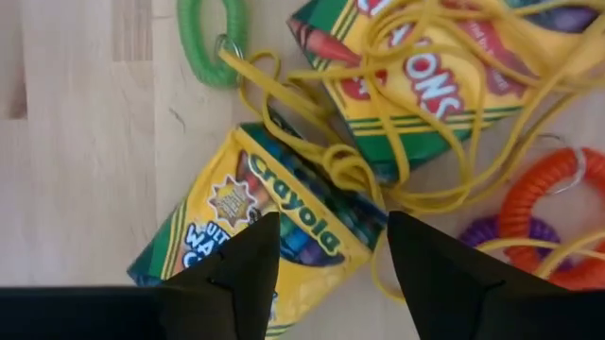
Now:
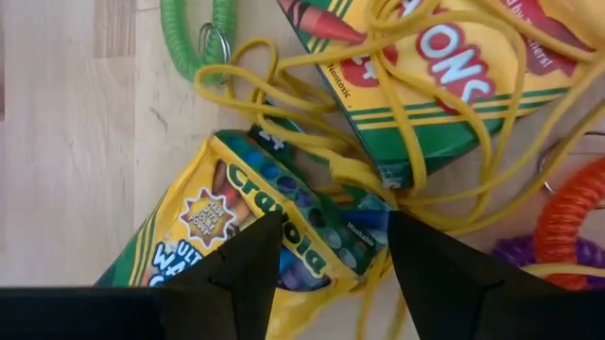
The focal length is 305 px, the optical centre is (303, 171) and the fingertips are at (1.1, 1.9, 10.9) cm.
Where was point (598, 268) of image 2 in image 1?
[546, 241]
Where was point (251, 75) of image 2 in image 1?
[263, 82]
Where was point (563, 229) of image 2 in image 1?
[521, 211]
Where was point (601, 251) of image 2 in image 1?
[549, 227]
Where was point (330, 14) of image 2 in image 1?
[332, 37]
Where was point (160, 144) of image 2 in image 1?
[179, 141]
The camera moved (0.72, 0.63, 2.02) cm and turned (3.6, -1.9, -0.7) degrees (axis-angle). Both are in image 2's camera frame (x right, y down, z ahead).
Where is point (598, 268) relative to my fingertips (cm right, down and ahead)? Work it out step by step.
Same point in image 1: (546, 241)
Lens distortion: small
With the camera's turn undone = (546, 241) rotated by (-3.6, 1.9, 0.7) degrees = (566, 267)
Shift in x = 566 - 598 = -32 px
Pixels from centre = 566 - 303 = 263 px
Depth = (focal length · move right - pixels from centre · move ahead) / shift = (305 · 0.72 - 263 · 2.02) / (-32) = (219.6 - 531.26) / (-32) = -311.66 / (-32) = 9.7 cm
Right of the camera = (x - centre x) · depth / focal length = (598 - 303) · 9.7 / 305 = 9.4 cm
Down from the camera = (y - centre y) · depth / focal length = (268 - 171) · 9.7 / 305 = 3.1 cm
Offset = (right, down, depth) - fingertips = (9.4, 3.1, 9.7) - (1.1, 1.9, 10.9) = (8.3, 1.2, -1.2) cm
Between the fingers? no
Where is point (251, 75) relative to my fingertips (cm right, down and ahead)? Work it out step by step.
Same point in image 1: (263, 82)
Lens distortion: small
With the camera's turn undone = (263, 82) rotated by (-3.6, 1.9, 0.7) degrees = (275, 102)
Shift in y = 102 - 75 = 27 px
Pixels from centre = 102 - 171 = -69 px
Depth = (focal length · move down - pixels from centre · move ahead) / shift = (305 · 0.63 - (-69) · 2.02) / 27 = (192.15 - (-139.38)) / 27 = 331.53 / 27 = 12.3 cm
Right of the camera = (x - centre x) · depth / focal length = (251 - 303) · 12.3 / 305 = -2.1 cm
Down from the camera = (y - centre y) · depth / focal length = (75 - 171) · 12.3 / 305 = -3.9 cm
Offset = (right, down, depth) - fingertips = (-2.1, -3.9, 12.3) - (1.1, 1.9, 10.9) = (-3.2, -5.8, 1.4) cm
Between the fingers? no
